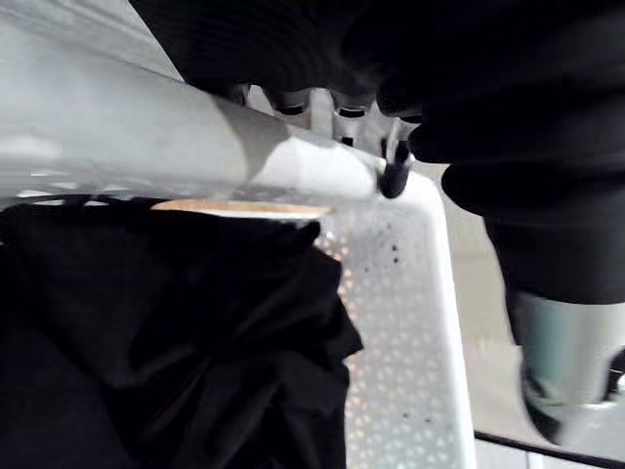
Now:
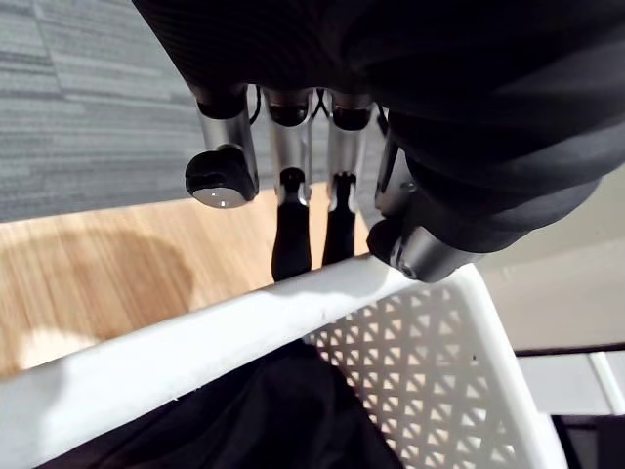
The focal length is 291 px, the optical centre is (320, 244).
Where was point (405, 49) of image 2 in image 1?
on the gripper
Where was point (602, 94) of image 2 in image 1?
on the gripper
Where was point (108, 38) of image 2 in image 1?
out of view
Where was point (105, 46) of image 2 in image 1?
out of view
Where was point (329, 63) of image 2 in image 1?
on the gripper
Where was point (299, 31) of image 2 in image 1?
on the gripper
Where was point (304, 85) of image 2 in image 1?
on the gripper
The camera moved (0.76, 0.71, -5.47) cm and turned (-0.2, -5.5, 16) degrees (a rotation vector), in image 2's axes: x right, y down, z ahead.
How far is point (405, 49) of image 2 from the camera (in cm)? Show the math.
Match in image 1: it moves with the camera, so can't triangulate
Depth by eye ≈ 4.8 cm
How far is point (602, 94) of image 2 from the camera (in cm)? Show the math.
Match in image 1: it moves with the camera, so can't triangulate
Depth by eye ≈ 3.8 cm
